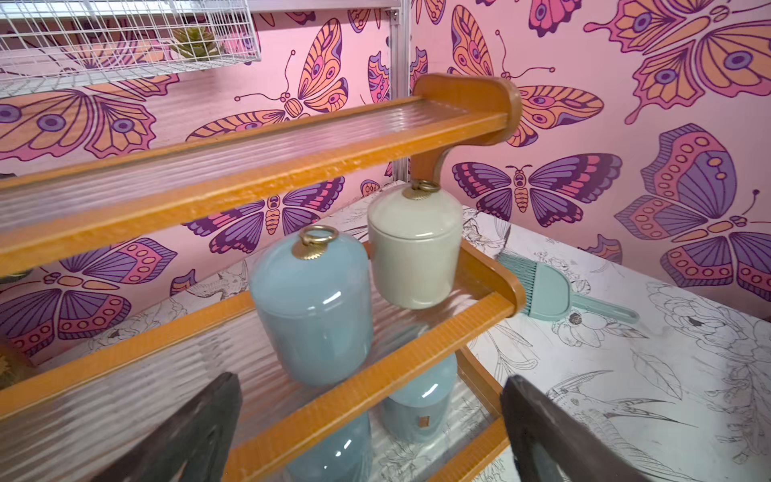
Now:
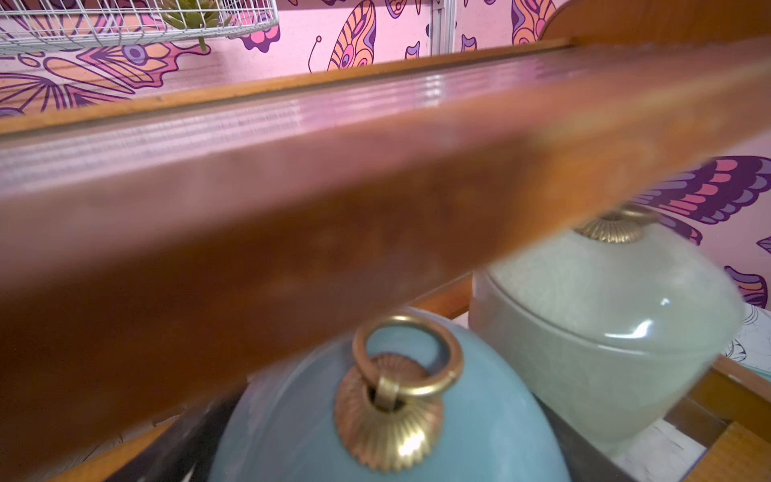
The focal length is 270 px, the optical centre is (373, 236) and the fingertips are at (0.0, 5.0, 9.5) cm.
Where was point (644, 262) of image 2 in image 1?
[423, 207]
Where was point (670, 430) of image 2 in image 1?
[467, 297]
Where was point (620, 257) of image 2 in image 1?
[414, 205]
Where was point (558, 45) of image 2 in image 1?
[416, 99]
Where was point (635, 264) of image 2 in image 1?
[419, 208]
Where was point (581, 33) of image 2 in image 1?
[427, 93]
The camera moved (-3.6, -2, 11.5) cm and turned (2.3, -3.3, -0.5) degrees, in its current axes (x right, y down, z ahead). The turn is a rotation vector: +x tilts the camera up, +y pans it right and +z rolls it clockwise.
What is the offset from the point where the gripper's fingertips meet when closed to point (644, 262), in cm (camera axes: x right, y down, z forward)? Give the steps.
Match in image 1: (423, 207)
Lens distortion: small
With the camera's turn undone = (423, 207) rotated by (-2.3, 3.3, 0.5) degrees = (439, 218)
Shift in x = 439 − 644 = -205 px
Pixels from centre = 439 − 373 = 66 px
Depth = (focal length × move right − pixels from centre × move ahead) / shift = (270 × (-3.6) − 66 × 11.5) / (-205) = (-972 − 759) / (-205) = -1731 / (-205) = 8.4 cm
Right of the camera = (x − centre x) × depth / focal length = (644 − 373) × 8.4 / 270 = 8.4 cm
Down from the camera = (y − centre y) × depth / focal length = (262 − 236) × 8.4 / 270 = 0.8 cm
Offset = (right, down, depth) − fingertips = (8.4, 0.8, 8.4) − (0.0, 5.0, 9.5) = (8.4, -4.2, -1.1) cm
Is that point where the fingertips would close? no
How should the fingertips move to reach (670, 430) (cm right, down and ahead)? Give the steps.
Match in image 1: (467, 297)
Lens distortion: small
With the camera's turn undone = (467, 297) rotated by (-2.3, 3.3, 0.5) degrees = (485, 311)
Shift in x = 485 − 670 = -185 px
Pixels from centre = 485 − 373 = 112 px
Depth = (focal length × move right − pixels from centre × move ahead) / shift = (270 × (-3.6) − 112 × 11.5) / (-185) = (-972 − 1288) / (-185) = -2260 / (-185) = 12.2 cm
Right of the camera ≈ 13.5 cm
Down from the camera ≈ 8.2 cm
Offset = (right, down, depth) − fingertips = (13.5, 8.2, 12.2) − (0.0, 5.0, 9.5) = (13.5, 3.2, 2.7) cm
Is that point where the fingertips would close? no
